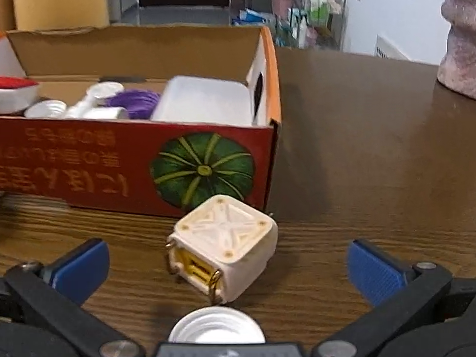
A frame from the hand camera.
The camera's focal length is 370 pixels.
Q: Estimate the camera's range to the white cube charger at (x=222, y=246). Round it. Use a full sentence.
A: The white cube charger at (x=222, y=246) has a depth from the camera of 7 in.
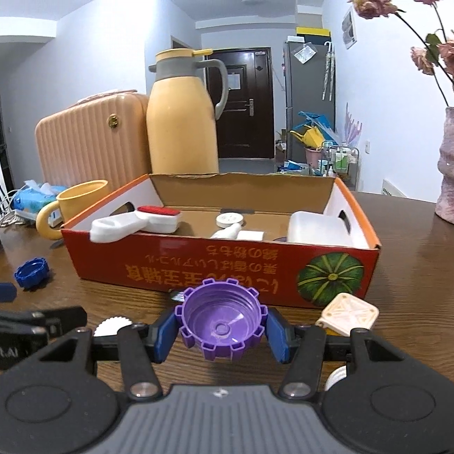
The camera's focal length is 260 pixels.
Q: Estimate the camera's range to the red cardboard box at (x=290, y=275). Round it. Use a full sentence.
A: The red cardboard box at (x=290, y=275) has a depth from the camera of 8 in.
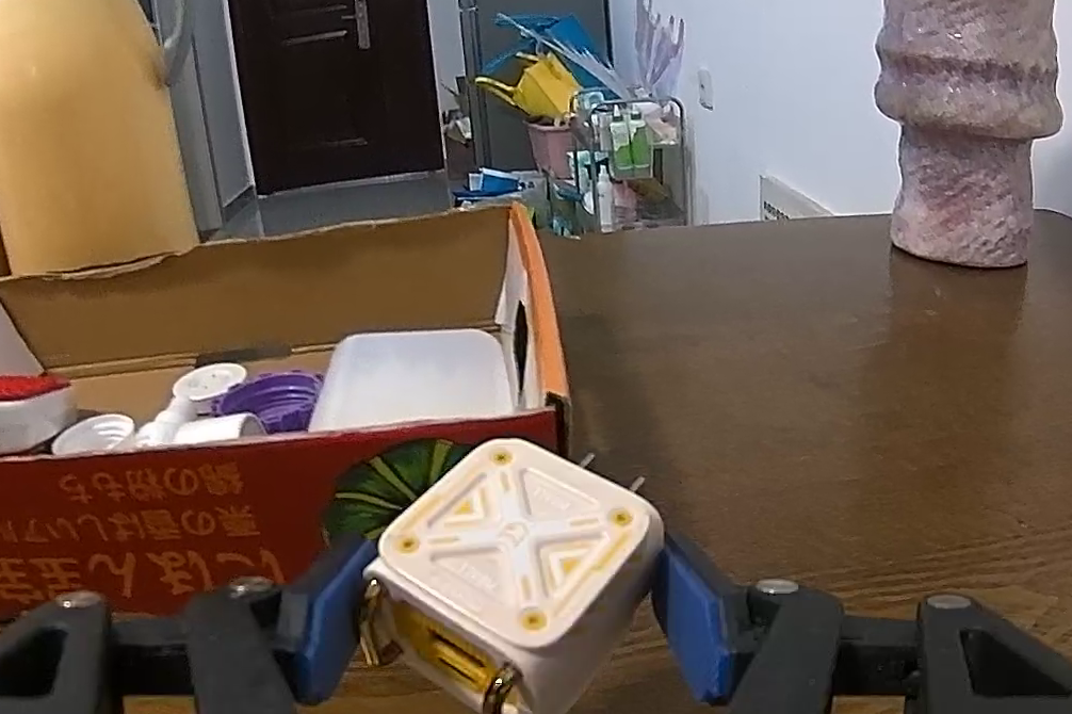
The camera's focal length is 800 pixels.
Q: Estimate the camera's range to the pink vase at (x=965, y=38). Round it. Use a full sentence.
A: The pink vase at (x=965, y=38) has a depth from the camera of 16 in.
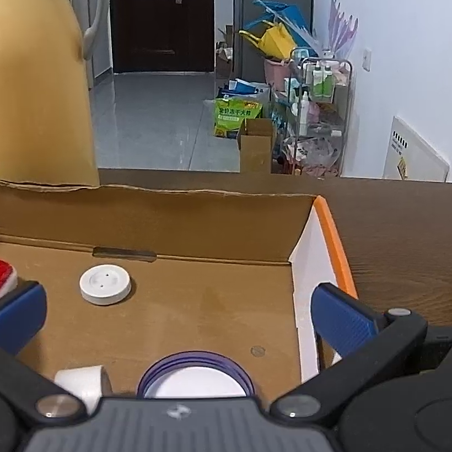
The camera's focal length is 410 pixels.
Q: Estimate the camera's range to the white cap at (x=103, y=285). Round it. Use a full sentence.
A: The white cap at (x=103, y=285) has a depth from the camera of 12 in.
